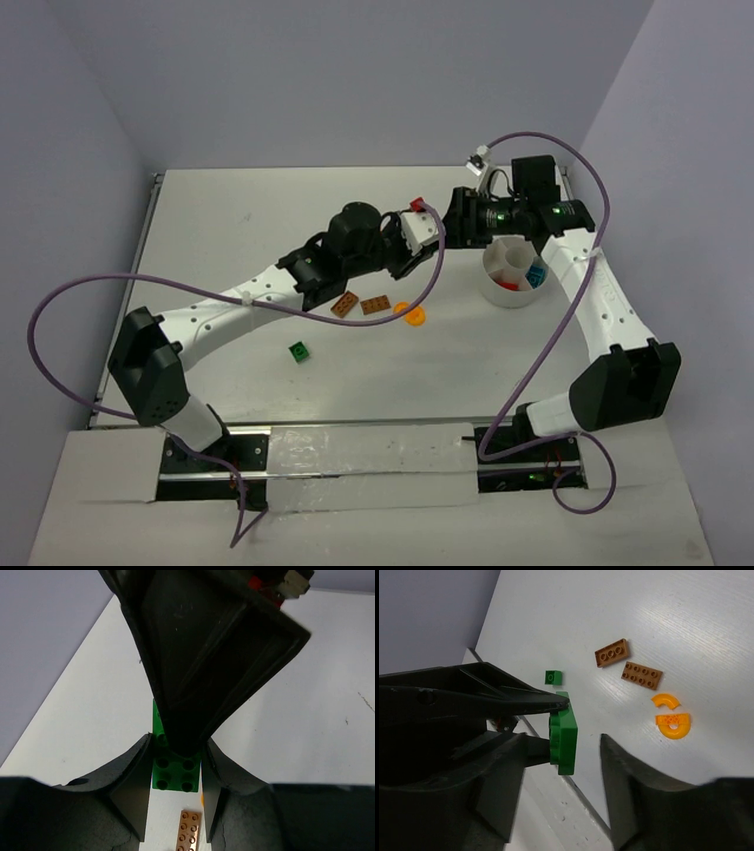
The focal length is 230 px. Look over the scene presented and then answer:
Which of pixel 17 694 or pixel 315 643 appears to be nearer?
pixel 315 643

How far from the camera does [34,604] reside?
1.496 feet

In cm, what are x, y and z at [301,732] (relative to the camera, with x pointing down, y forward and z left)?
(3.4, 37.7, -19.0)

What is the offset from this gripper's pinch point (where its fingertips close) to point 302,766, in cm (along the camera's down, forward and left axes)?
(6.8, 20.8, -18.8)

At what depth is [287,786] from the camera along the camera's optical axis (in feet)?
0.109

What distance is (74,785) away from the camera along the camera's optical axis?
0.068 m

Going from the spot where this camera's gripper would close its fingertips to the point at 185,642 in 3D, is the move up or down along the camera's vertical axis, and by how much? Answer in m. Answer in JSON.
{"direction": "up", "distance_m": 0.044}

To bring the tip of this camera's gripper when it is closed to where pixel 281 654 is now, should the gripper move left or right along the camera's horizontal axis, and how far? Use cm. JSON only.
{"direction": "right", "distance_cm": 3.9}

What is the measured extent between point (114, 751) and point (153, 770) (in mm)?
328

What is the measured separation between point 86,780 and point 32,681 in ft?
1.736

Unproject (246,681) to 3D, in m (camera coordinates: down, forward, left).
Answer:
(-0.012, 0.090, -0.024)

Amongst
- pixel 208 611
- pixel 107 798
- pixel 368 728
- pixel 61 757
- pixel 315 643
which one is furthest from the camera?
pixel 61 757

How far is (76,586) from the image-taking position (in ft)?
1.711

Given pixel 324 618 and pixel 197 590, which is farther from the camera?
pixel 324 618

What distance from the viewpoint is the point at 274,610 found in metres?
0.071

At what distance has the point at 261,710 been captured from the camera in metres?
0.407

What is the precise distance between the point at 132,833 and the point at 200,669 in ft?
0.230

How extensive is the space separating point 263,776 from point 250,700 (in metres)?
0.136

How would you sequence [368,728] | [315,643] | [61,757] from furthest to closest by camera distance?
[61,757] > [315,643] > [368,728]

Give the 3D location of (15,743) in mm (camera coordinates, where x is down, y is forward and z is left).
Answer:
(71, 508, 384)

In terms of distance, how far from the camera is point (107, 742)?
457mm

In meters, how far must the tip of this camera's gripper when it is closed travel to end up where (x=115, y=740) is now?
0.336

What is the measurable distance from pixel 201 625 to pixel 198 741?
0.054 metres

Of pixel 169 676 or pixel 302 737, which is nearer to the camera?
pixel 169 676

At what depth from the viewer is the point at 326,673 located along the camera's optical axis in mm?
403

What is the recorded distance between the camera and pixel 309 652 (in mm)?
426

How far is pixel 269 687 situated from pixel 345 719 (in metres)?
0.130
